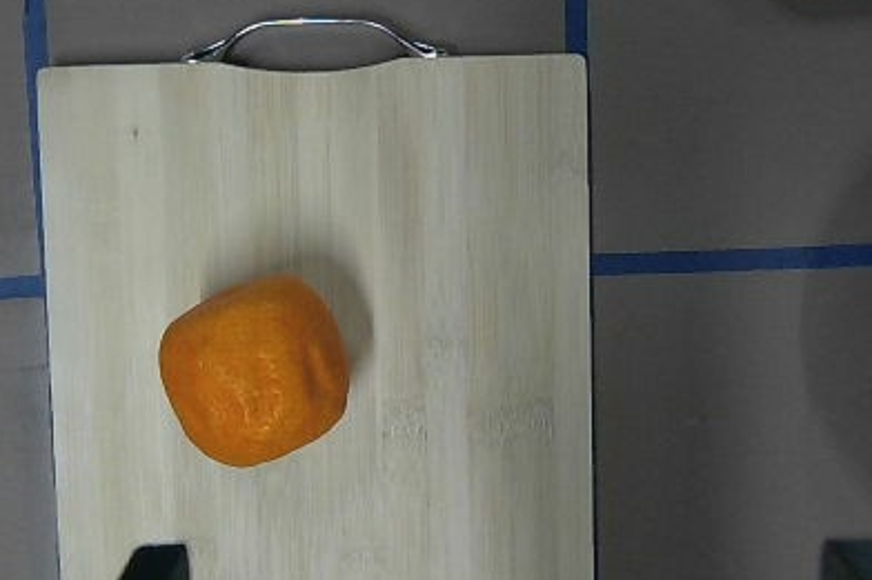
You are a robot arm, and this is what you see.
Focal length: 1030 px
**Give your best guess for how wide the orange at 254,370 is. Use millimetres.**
72 millimetres

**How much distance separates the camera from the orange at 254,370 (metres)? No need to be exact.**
0.39 metres

